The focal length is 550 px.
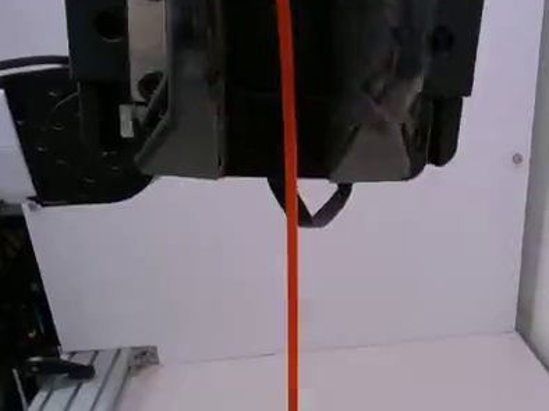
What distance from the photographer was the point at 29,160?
0.779 ft

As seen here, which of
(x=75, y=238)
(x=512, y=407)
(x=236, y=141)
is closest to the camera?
(x=236, y=141)

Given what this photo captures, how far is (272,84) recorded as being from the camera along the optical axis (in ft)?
0.430

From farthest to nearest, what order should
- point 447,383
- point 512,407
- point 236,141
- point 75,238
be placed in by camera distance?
point 75,238, point 447,383, point 512,407, point 236,141

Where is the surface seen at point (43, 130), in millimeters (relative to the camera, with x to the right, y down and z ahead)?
(-95, -30, 231)

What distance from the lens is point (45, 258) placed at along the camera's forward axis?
0.859 meters

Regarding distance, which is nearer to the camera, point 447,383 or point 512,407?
point 512,407

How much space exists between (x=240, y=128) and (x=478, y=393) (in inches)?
29.94

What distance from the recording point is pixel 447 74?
0.147m

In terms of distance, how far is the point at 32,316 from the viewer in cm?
186.0

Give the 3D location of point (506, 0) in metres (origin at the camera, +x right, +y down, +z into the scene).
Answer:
(0.307, -0.269, 0.739)

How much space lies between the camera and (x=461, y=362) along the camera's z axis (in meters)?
0.841

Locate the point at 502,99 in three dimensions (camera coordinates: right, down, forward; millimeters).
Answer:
(324, -149, 782)

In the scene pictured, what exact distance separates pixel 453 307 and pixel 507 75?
369 mm

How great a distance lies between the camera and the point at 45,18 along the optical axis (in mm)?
740

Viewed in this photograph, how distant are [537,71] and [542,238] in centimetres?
25.2

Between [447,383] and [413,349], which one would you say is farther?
[413,349]

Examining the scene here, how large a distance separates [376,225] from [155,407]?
17.22 inches

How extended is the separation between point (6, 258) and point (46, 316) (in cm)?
23.5

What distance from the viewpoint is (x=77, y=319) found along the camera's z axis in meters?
0.893

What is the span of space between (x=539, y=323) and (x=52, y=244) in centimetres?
78.6

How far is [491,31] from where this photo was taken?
752mm
